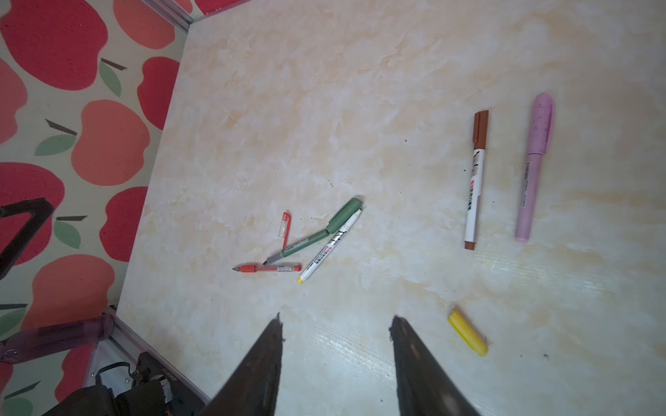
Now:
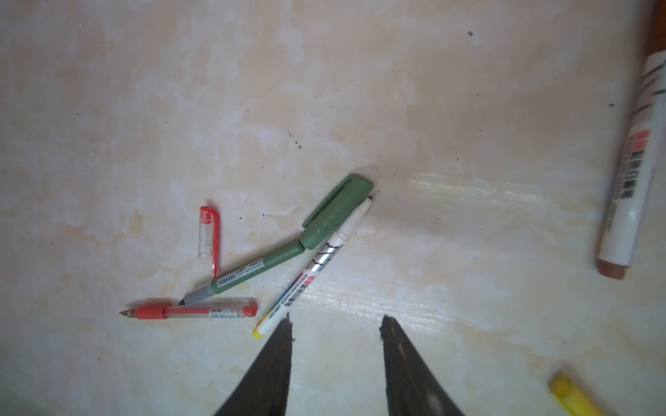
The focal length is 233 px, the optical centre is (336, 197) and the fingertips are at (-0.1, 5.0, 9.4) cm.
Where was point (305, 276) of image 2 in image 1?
[327, 247]
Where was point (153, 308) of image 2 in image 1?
[249, 266]
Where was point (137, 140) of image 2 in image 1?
[261, 181]
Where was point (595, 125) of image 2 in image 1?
[458, 178]
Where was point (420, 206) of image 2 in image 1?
[384, 215]
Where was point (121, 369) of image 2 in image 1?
[222, 306]
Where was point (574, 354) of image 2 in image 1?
[460, 297]
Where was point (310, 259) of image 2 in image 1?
[330, 239]
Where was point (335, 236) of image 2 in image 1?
[343, 227]
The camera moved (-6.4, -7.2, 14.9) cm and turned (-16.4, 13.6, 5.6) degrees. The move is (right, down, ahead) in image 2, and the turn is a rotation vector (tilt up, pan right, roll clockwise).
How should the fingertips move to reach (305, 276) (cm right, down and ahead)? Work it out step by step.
Match in image 1: (327, 247)
Lens distortion: small
Without the rotation = (327, 247) rotated by (16.4, -13.6, -5.6) degrees = (272, 183)
Shift in y = 183 - 276 = -93 px
Pixels from centre = 183 - 197 = -14 px
Depth = (focal length * move down - pixels from centre * move ahead) / shift = (233 * (-7.2) - (-14) * 14.9) / (-93) = (-1677.6 - (-208.6)) / (-93) = -1469 / (-93) = 15.8 cm
Right of the camera ~ -2.1 cm
Down from the camera ~ 5.0 cm
From the fingertips = (right, down, depth) - fingertips = (-2.1, 5.0, 15.8) - (-0.1, 5.0, 9.4) = (-2.0, 0.0, 6.4) cm
Would closing now pinch that exact spot? no
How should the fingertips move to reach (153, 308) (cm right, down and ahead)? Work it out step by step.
Match in image 1: (249, 266)
Lens distortion: small
Without the rotation = (249, 266) rotated by (16.4, -13.6, -5.6) degrees = (190, 213)
Shift in y = 213 - 308 = -95 px
Pixels from centre = 213 - 197 = 16 px
Depth = (focal length * move down - pixels from centre * move ahead) / shift = (233 * (-7.2) - 16 * 14.9) / (-95) = (-1677.6 - 238.4) / (-95) = -1916 / (-95) = 20.2 cm
Right of the camera ~ -15.9 cm
Down from the camera ~ 9.0 cm
From the fingertips = (right, down, depth) - fingertips = (-15.9, 9.0, 20.2) - (-0.1, 5.0, 9.4) = (-15.8, 4.0, 10.8) cm
Would closing now pinch that exact spot? no
